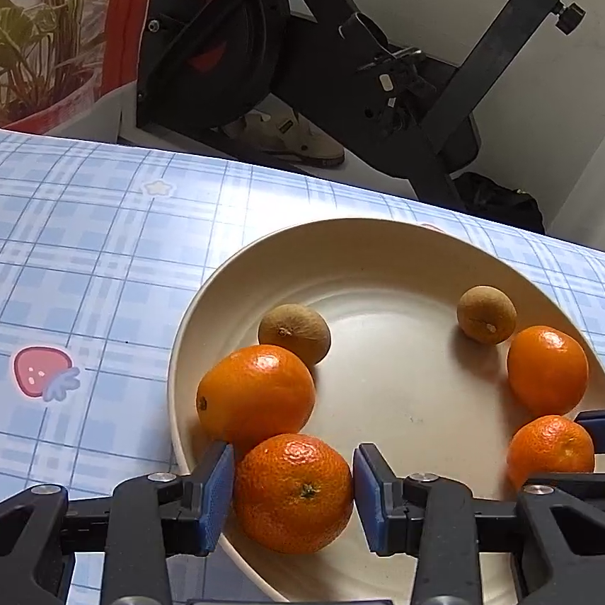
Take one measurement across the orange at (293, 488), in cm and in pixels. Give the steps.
Real size: about 3.4 cm
Edge pixels: (290, 554), (296, 433)
Size in the image = sqrt((296 - 290)^2 + (554 - 433)^2) = 121 px
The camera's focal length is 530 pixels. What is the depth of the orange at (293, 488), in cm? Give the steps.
Depth = focal length * real size / size in the image = 530 * 3.4 / 121 = 14.9 cm
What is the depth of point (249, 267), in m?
0.217
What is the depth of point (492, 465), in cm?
20.3
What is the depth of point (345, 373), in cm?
21.6
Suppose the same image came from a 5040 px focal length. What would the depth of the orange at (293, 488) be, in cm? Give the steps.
Depth = focal length * real size / size in the image = 5040 * 3.4 / 121 = 141.6 cm
